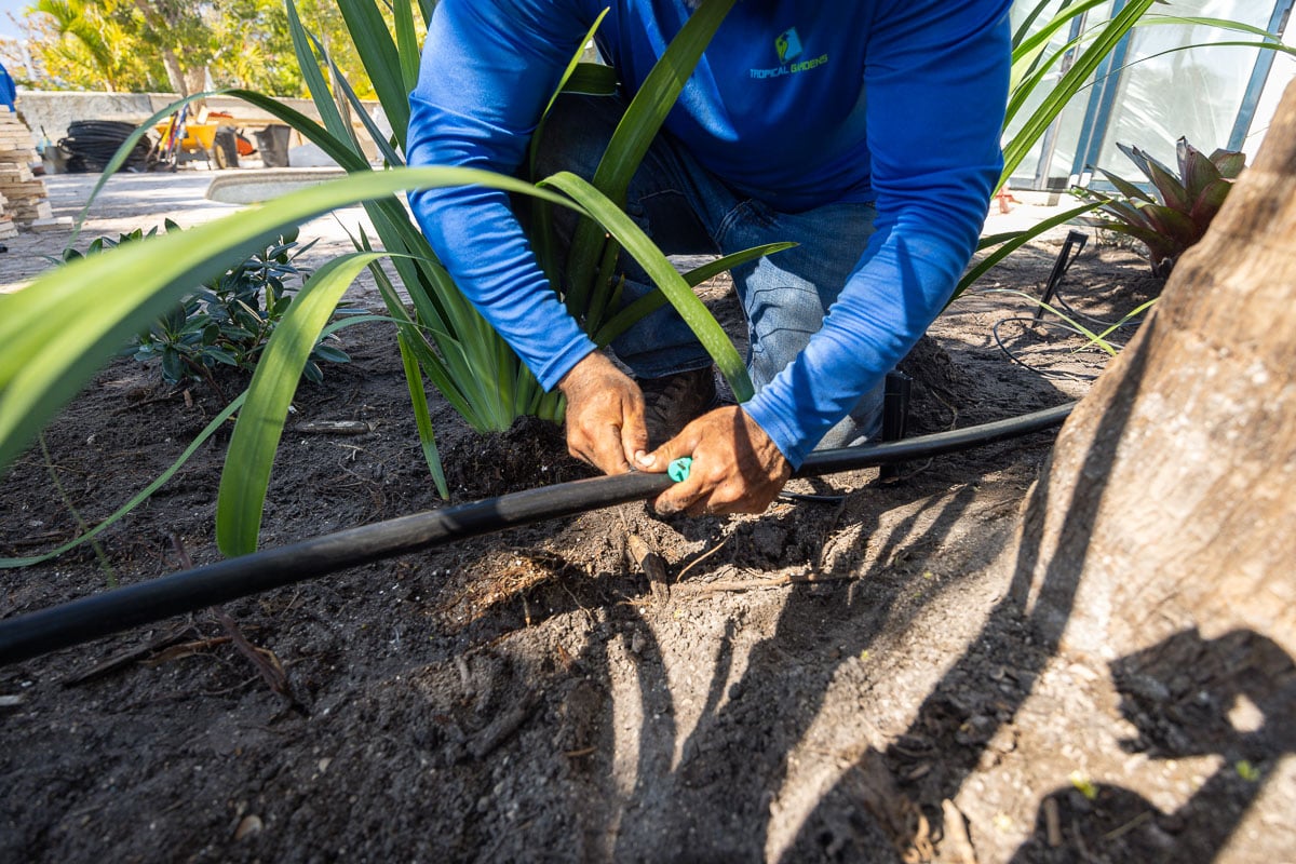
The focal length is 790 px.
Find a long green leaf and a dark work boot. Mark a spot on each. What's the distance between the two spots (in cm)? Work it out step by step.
Long green leaf: at (277, 403), depth: about 60.0 cm
Dark work boot: at (675, 402), depth: about 108.8 cm
Offset across the image: about 32.3 cm
Depth offset = 108.8 - 60.0 = 48.8 cm
Total distance = sqrt(offset across the image^2 + depth offset^2) = sqrt(32.3^2 + 48.8^2) = 58.5 cm
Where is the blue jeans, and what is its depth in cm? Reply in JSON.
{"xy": [718, 231], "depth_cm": 108.3}
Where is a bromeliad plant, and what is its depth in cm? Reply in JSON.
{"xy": [1166, 201], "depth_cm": 153.1}
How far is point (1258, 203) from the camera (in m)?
0.527
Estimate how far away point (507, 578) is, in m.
0.777
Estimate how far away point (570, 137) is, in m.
0.964
